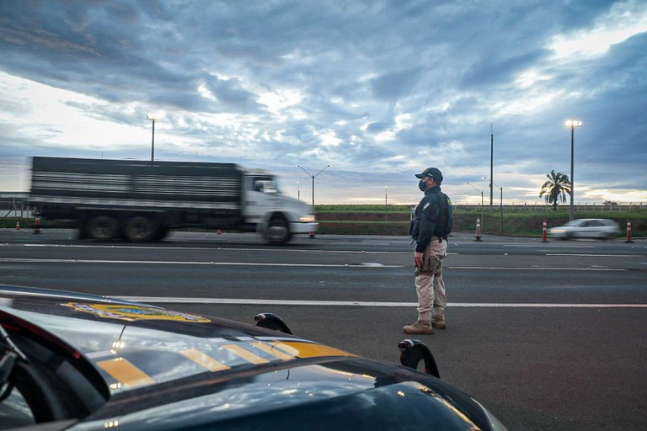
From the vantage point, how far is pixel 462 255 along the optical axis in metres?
16.4

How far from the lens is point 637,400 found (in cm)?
401

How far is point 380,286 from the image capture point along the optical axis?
381 inches

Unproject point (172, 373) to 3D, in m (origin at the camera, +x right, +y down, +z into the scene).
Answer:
(-0.41, 0.43, 1.44)

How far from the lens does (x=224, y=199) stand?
20172 mm

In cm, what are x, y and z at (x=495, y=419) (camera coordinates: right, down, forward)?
(60, 71, 186)

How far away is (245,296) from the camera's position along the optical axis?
8.35m

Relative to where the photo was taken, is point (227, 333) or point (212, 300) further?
point (212, 300)

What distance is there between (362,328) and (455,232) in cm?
4356

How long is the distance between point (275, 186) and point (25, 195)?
9.36m

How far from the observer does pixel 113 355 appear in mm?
1455

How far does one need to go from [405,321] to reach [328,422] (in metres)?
5.55

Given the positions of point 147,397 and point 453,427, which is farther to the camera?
point 453,427

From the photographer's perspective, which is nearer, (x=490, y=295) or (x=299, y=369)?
(x=299, y=369)

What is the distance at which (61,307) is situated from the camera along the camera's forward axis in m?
1.82

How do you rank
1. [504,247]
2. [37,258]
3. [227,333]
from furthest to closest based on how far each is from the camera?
1. [504,247]
2. [37,258]
3. [227,333]

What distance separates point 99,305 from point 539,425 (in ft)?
9.46

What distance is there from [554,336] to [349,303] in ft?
9.57

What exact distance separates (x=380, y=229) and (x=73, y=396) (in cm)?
3610

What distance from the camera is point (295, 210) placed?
66.4 feet

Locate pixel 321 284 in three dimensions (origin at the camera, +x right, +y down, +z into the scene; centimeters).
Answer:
(-4, 127, 986)

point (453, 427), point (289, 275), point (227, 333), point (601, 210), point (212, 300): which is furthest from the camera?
point (601, 210)

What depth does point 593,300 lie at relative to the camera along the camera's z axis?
859cm
